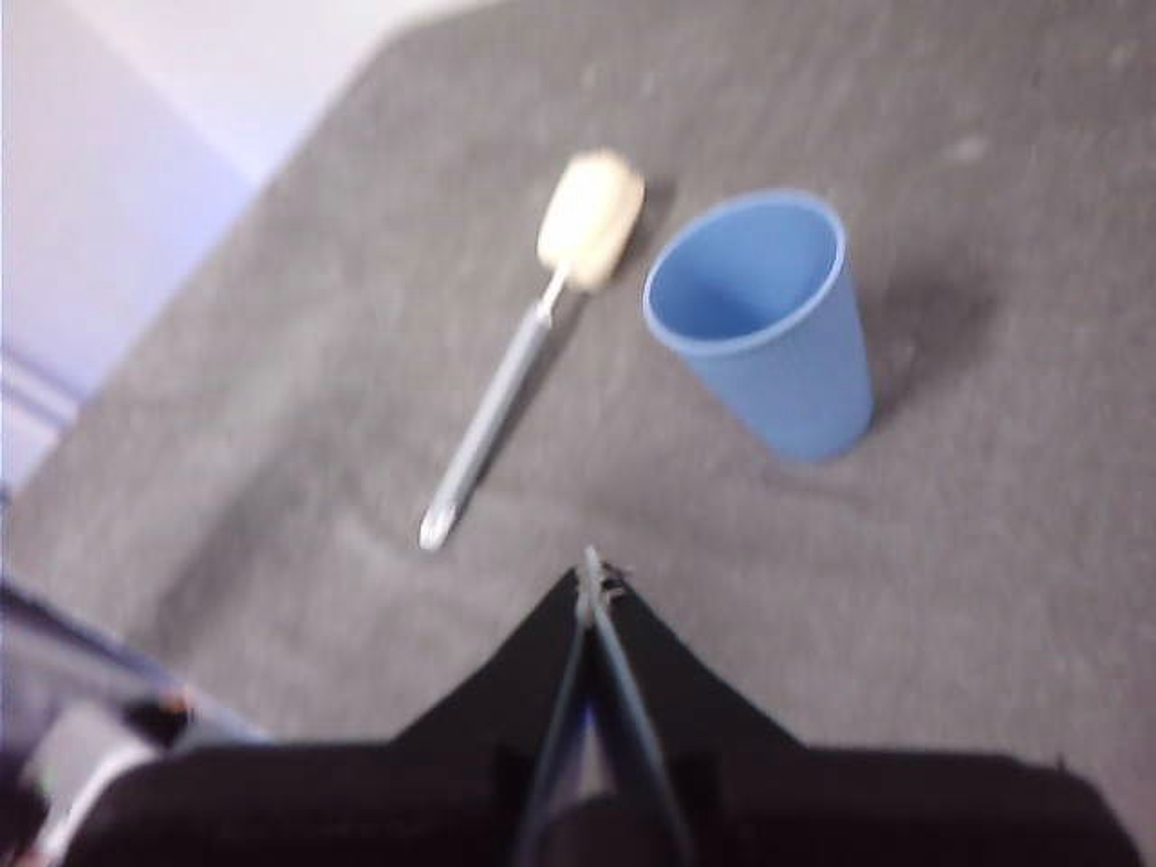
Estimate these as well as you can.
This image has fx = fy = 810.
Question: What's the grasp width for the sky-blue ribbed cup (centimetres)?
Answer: 7.5 centimetres

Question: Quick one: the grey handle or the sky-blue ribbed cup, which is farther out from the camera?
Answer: the grey handle

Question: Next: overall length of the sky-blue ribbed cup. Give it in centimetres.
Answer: 11.4 centimetres

